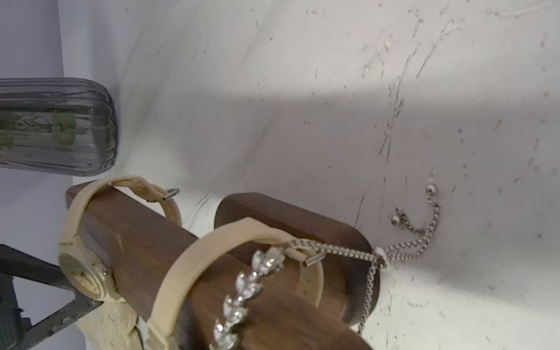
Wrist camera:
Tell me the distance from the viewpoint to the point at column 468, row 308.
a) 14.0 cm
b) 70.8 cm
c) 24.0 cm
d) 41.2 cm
a
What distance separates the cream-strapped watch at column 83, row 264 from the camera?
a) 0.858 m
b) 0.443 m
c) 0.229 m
c
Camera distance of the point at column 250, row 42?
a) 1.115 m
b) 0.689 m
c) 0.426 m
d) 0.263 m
d
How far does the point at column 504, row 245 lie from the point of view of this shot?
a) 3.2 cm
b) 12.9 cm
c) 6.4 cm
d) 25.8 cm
b
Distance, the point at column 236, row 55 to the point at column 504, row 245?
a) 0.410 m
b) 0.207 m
b
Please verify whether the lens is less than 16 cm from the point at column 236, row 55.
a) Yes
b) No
b
